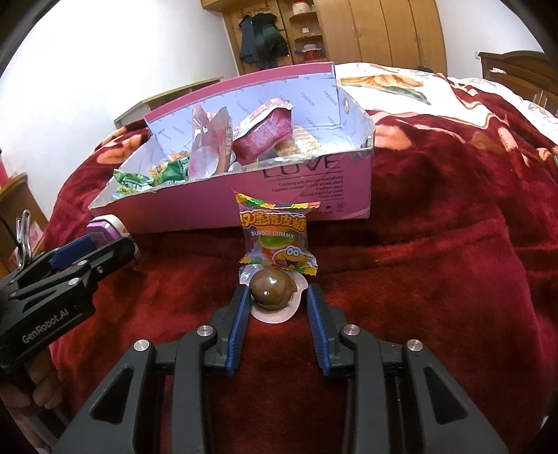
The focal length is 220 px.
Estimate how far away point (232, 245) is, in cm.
15.6
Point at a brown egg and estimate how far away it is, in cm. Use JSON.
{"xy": [272, 287], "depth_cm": 11.2}
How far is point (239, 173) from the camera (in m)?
0.117
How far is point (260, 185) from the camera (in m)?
0.122
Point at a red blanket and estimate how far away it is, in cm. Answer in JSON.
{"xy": [452, 262], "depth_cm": 8.9}
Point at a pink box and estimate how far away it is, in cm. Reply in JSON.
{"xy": [336, 178], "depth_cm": 11.6}
